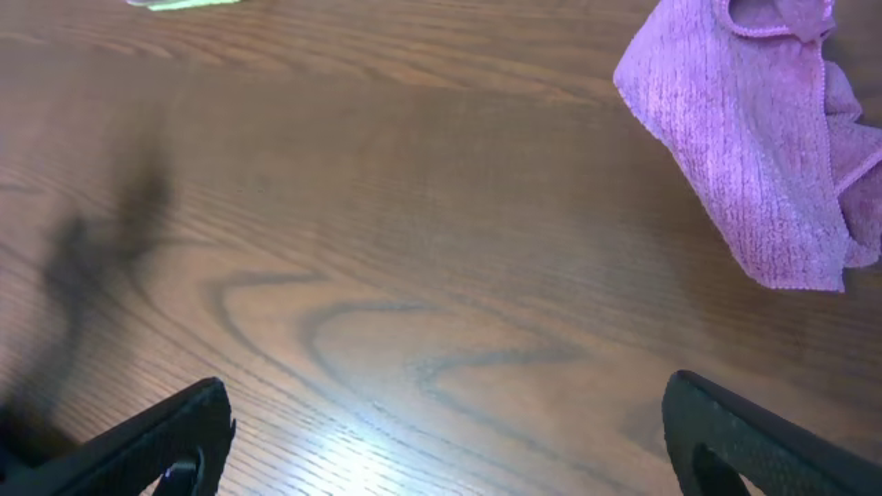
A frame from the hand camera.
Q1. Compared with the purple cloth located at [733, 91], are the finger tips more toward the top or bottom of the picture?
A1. The finger tips are nearer the bottom of the picture than the purple cloth located at [733, 91].

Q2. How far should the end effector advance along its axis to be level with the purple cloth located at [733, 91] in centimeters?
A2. Close to 18.9 cm.

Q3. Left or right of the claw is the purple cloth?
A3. Right, I think.

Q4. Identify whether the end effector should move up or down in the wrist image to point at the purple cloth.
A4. I'd say up.

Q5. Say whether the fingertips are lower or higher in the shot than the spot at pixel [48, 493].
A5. In the shot, the fingertips appear higher than the spot at pixel [48, 493].

